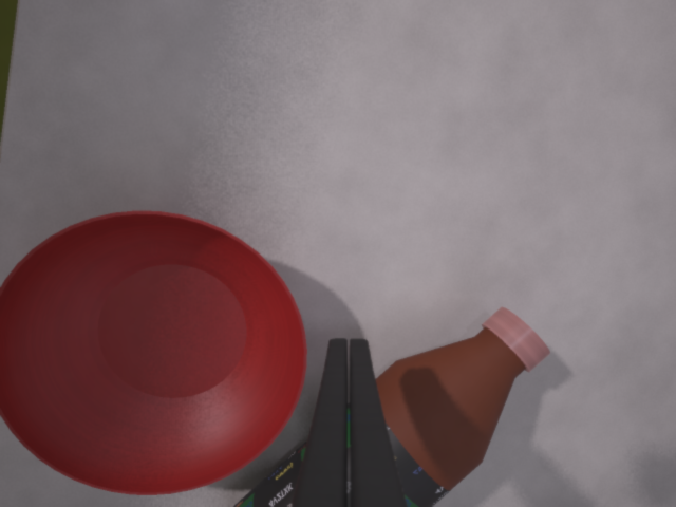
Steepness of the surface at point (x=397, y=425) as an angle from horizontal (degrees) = 49
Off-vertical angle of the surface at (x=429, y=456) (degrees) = 75
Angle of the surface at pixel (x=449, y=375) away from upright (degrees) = 31
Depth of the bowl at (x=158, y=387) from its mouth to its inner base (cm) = 3.1
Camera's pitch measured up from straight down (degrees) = 14
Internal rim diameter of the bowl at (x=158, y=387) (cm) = 12.3
